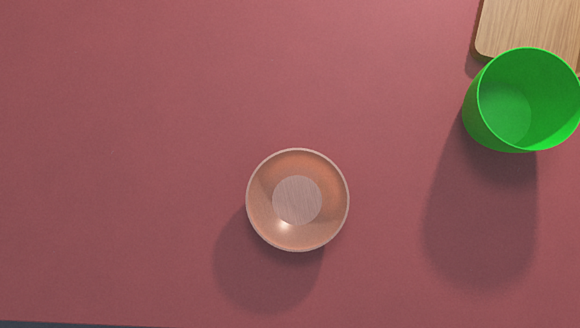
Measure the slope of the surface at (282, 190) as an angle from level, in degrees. 0
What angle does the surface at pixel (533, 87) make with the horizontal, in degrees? 74
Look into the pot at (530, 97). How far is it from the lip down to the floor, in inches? 3.3
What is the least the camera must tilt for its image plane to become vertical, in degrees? 83
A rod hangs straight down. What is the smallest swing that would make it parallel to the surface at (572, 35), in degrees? 90
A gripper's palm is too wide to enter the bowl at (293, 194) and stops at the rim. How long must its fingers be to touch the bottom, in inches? 1.4
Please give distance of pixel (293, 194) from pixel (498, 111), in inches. 12.1
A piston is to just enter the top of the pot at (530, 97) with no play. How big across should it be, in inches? 4.9
